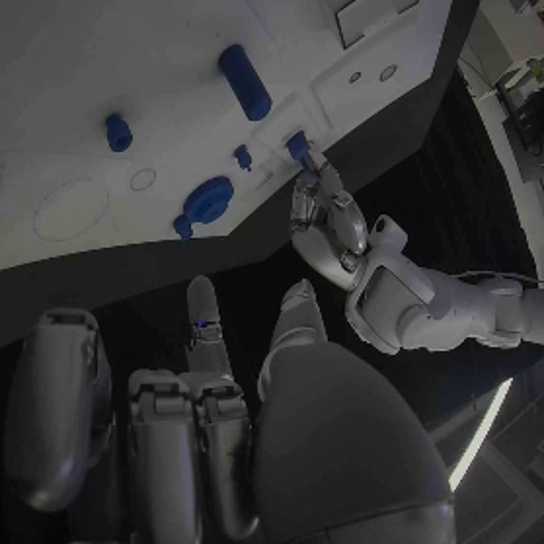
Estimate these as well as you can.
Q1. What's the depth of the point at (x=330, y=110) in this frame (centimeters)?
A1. approximately 28cm

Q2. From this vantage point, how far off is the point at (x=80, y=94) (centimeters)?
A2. approximately 10cm

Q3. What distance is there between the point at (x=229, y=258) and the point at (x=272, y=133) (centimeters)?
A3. approximately 39cm

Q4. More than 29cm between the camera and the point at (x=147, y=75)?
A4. no

